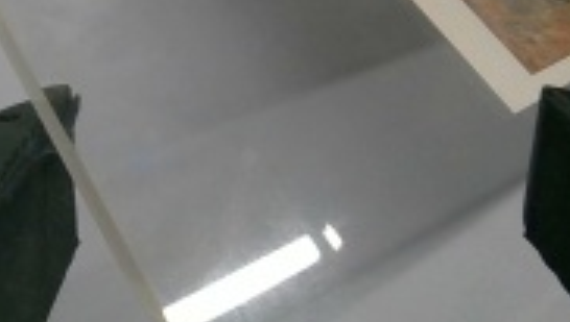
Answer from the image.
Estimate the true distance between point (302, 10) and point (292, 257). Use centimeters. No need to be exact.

~8 centimeters.

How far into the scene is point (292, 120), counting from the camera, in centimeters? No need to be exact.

~19 centimeters.

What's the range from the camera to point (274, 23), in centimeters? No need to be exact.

~21 centimeters.

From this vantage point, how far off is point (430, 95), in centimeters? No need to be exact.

~22 centimeters.

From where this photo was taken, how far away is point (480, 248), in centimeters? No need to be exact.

~19 centimeters.

